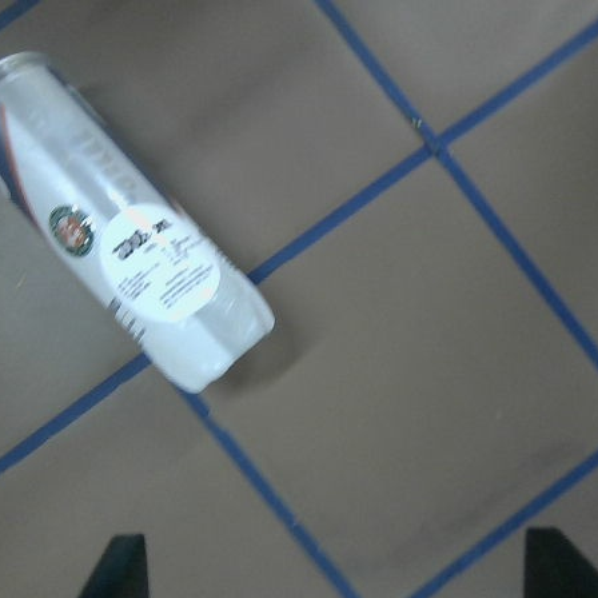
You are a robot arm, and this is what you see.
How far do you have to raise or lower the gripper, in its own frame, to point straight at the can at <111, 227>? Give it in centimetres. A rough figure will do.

up 9 cm

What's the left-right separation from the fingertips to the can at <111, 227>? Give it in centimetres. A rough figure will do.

left 11 cm

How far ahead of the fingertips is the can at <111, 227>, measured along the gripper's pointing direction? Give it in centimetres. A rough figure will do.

~19 cm

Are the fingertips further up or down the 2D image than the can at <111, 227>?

down

